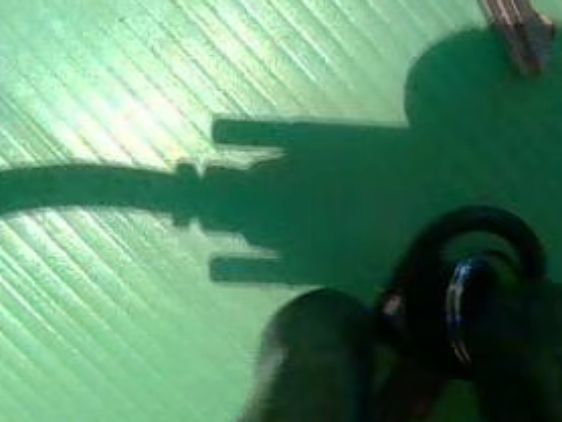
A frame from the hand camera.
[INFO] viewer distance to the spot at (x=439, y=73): 0.105 metres
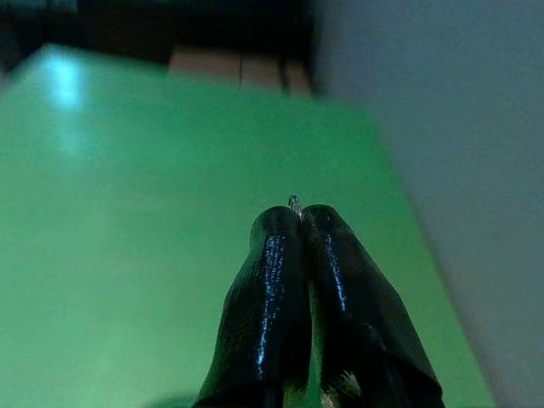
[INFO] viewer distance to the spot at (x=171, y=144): 0.353 metres
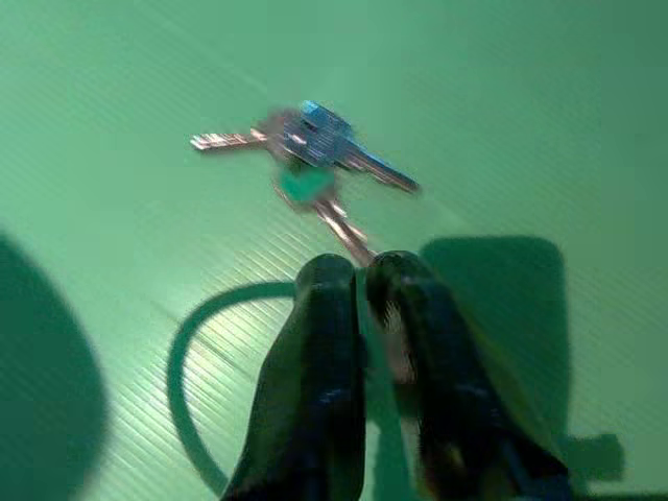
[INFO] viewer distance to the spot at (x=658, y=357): 0.133 metres
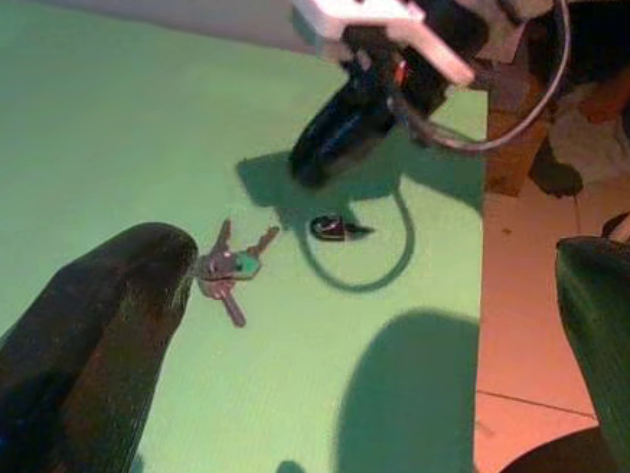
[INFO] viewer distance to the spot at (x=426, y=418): 0.312 metres
